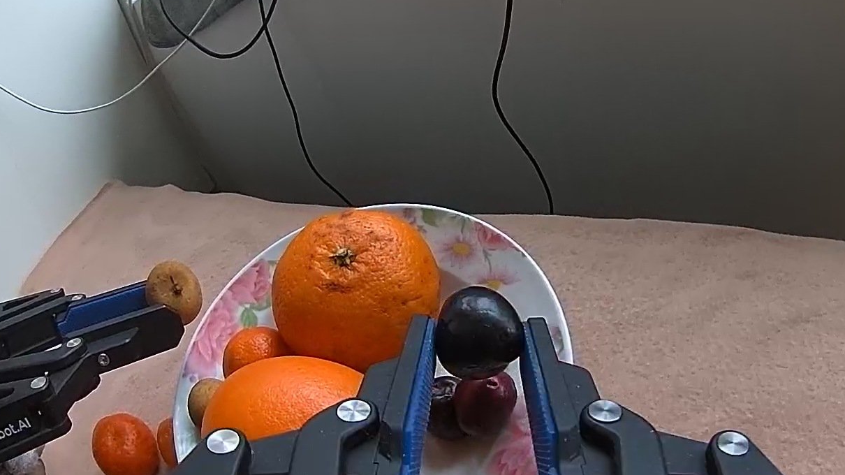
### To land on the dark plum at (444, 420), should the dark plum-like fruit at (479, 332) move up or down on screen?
down

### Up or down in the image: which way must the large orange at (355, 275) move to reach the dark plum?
down

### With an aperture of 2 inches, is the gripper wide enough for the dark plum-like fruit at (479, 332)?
yes

